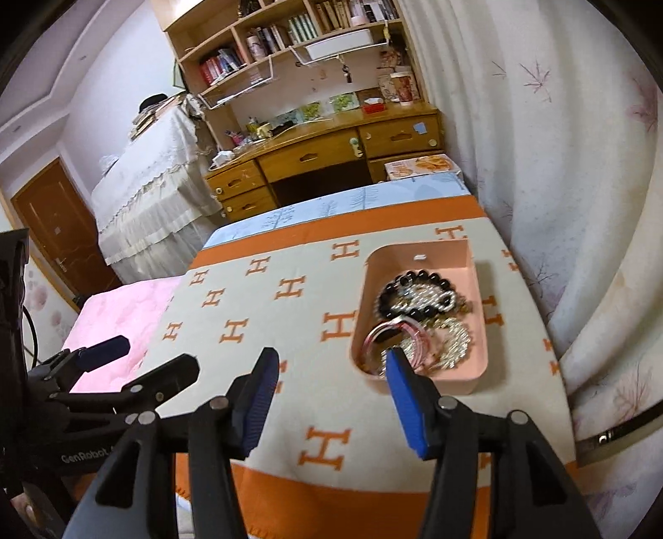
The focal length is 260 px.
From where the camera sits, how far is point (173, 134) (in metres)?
1.136

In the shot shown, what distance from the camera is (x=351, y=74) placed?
1177 mm

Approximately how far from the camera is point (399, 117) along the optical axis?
0.885 m

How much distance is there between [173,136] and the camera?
3.739ft

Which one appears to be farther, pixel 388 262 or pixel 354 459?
pixel 388 262

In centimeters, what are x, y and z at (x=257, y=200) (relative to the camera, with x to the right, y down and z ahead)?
(-39.0, -36.6, 128.5)

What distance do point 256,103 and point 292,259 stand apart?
147.0 centimetres

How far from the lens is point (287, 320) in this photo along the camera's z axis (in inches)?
13.81

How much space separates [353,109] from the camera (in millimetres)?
1295

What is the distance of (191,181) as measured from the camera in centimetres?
124.8

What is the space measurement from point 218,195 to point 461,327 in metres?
1.373

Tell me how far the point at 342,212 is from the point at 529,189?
367 mm

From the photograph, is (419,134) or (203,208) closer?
(419,134)

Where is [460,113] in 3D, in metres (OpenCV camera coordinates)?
(0.444, -0.554, 0.691)

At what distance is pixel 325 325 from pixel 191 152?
4.647ft

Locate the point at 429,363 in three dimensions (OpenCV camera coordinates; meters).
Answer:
(0.098, 0.092, 0.229)

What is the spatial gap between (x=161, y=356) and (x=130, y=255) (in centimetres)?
177.9

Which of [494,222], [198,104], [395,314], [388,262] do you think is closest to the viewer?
[395,314]

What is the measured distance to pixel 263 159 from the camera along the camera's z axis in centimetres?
112.2

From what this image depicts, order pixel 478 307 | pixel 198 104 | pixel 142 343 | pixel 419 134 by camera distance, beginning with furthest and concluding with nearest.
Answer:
pixel 198 104, pixel 419 134, pixel 142 343, pixel 478 307

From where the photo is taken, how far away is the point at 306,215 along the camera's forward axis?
22.27 inches

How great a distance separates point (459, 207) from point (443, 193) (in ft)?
0.214

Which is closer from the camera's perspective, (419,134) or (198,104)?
(419,134)
